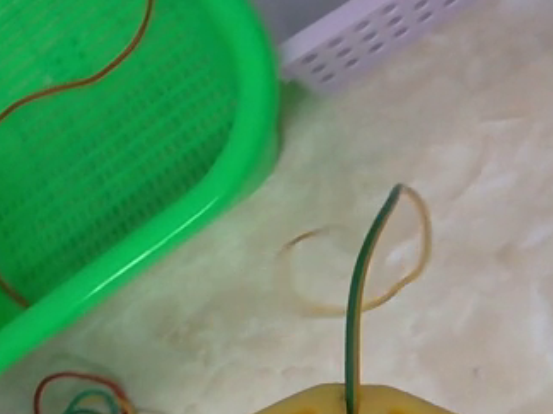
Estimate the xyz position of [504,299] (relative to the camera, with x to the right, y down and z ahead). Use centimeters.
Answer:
(11.0, 4.4, 31.6)

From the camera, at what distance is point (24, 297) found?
424mm

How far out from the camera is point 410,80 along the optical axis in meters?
0.353

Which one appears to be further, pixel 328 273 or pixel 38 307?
pixel 328 273

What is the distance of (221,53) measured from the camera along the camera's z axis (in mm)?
394

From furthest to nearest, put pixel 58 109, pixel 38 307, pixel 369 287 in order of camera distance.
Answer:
pixel 58 109 > pixel 369 287 > pixel 38 307

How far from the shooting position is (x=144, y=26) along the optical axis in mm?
419

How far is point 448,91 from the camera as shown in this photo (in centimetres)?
34.4

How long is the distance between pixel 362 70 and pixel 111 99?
160 mm

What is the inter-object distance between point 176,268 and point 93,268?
0.323ft

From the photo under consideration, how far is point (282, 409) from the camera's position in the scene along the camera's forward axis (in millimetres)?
84

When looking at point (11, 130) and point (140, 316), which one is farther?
point (11, 130)

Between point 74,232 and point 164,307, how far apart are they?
7.6 cm

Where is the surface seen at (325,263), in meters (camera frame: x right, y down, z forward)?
(0.026, 0.029, 0.355)

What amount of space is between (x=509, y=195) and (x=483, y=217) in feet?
0.055

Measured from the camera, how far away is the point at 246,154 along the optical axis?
0.275 metres

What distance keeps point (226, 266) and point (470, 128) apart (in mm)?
152

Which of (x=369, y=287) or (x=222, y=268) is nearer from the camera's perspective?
(x=369, y=287)

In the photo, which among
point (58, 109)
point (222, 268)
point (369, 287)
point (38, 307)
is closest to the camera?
point (38, 307)

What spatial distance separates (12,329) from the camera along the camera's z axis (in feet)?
0.994

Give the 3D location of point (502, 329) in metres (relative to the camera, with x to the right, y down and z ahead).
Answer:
(0.108, 0.059, 0.314)

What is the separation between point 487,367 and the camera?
1.032 ft

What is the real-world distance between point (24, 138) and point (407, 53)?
0.249 meters
